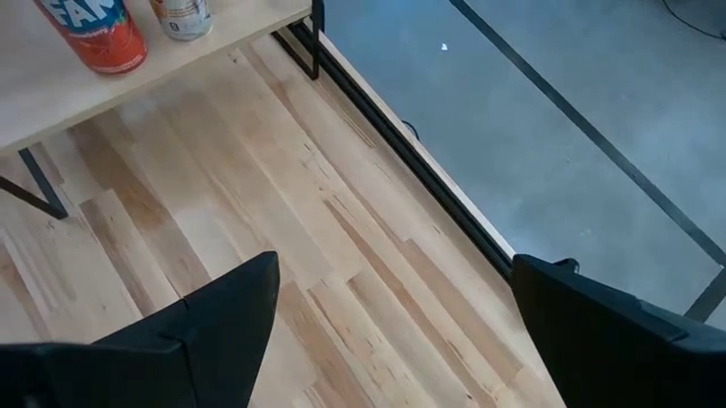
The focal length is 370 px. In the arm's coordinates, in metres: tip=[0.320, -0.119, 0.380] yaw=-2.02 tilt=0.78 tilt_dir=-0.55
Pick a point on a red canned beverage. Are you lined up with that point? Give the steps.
Red canned beverage: at (94, 24)
Spot straight below the gripper: (346, 340)
Offset right in the picture ≈ -0.247 m
Offset up in the picture ≈ 0.252 m
Picture right, in the arm's axes = (cos(yaw), sin(yaw)) = (cos(-2.02), sin(-2.02)) = (-0.434, -0.901)
Picture up, in the arm's axes = (-sin(yaw), cos(yaw)) = (0.901, -0.434)
Move = offset right * picture right + offset up * picture up = -0.247 * (-0.434, -0.901) + 0.252 * (0.901, -0.434) = (0.334, 0.113) m
Goal = tip + move = (0.320, -0.119) + (0.334, 0.113) = (0.654, -0.006) m
Distance to move = sqrt(0.334^2 + 0.113^2) = 0.353 m
Lined up (within 0.02 m)? 0.353 >= 0.02, so no
